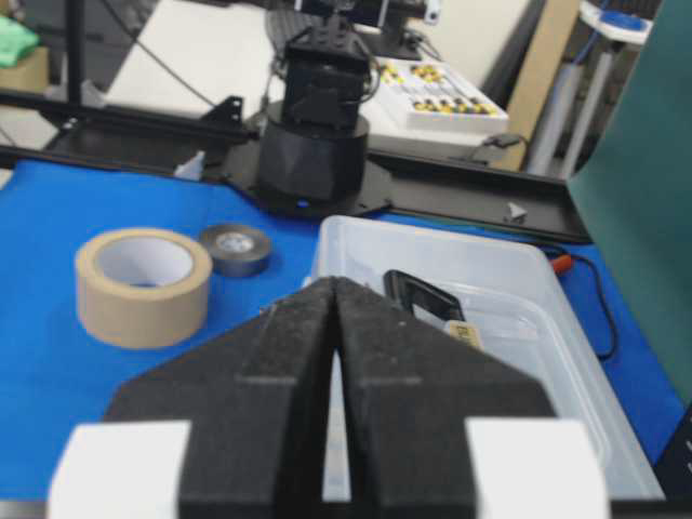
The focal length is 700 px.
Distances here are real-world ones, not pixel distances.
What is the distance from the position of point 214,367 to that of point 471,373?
0.114 ft

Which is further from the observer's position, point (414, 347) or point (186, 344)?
point (186, 344)

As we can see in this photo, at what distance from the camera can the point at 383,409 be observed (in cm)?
8.3

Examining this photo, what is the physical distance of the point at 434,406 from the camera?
3.25 inches

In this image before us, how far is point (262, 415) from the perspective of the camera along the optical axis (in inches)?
3.24

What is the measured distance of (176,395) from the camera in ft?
0.28

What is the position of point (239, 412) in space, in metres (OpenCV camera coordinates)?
(-0.012, 0.017, 0.082)

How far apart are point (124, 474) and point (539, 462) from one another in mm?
46

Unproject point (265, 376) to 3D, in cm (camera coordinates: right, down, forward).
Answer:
(-1.0, 1.4, 9.2)

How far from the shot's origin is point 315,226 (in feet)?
2.42

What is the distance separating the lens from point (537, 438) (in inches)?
3.08

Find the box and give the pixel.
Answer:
(518, 314)

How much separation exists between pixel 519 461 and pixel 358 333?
0.04 meters

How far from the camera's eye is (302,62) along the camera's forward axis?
67.7cm

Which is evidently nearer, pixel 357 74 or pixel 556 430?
pixel 556 430

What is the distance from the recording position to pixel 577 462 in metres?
0.08

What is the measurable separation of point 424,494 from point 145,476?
0.03m
